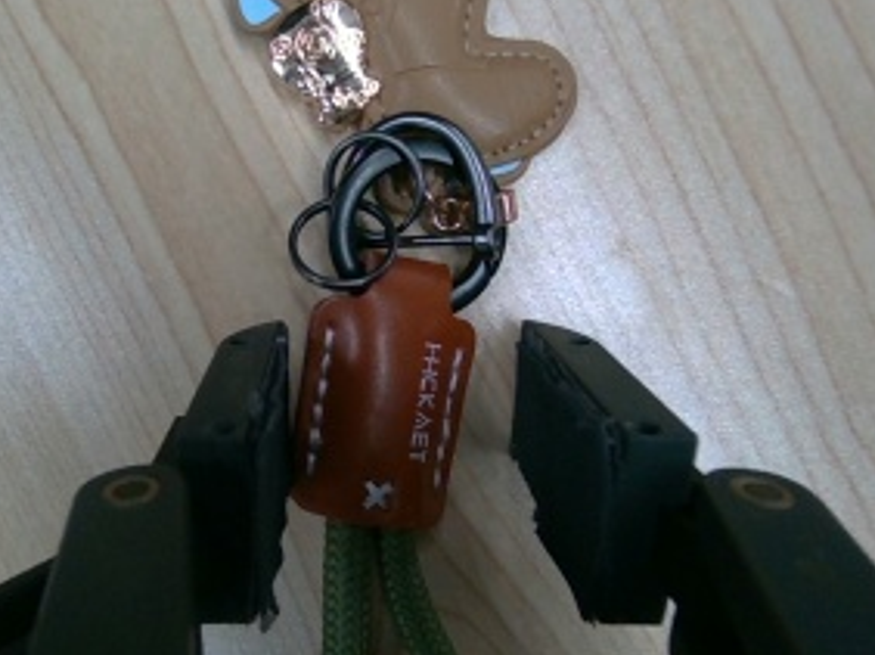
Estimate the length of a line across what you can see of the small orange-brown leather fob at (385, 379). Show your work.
Physical size ≈ 4.0 cm
Endpoints: (365, 526), (402, 258)
Size in pixels = sqrt((402 - 365)^2 + (526 - 258)^2) = 271 px
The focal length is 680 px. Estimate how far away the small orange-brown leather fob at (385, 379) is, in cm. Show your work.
Depth = focal length * physical size / size in pixels = 680 * 4.0 / 271 = 10.0 cm
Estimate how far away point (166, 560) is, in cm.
5.7
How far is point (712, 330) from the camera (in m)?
0.108
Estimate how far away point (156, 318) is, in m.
0.112
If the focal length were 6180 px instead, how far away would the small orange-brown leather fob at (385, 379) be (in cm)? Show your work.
Depth = focal length * physical size / size in pixels = 6180 * 4.0 / 271 = 91.2 cm
